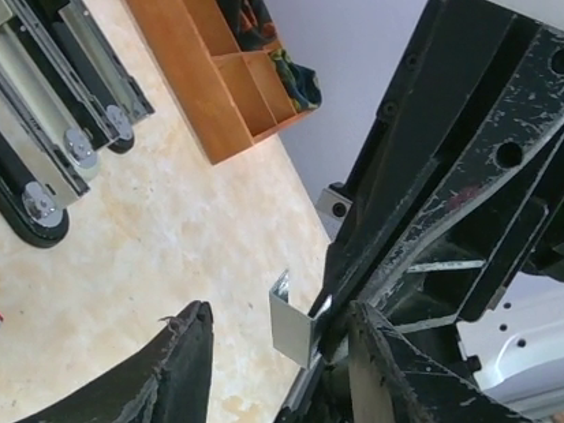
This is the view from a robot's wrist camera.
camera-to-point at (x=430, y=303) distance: 20.4 centimeters
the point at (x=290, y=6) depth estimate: 80.0 centimeters
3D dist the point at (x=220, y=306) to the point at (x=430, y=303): 30.3 centimeters
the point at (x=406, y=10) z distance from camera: 76.5 centimeters
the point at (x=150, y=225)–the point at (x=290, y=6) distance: 46.9 centimeters
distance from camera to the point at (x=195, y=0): 60.1 centimeters
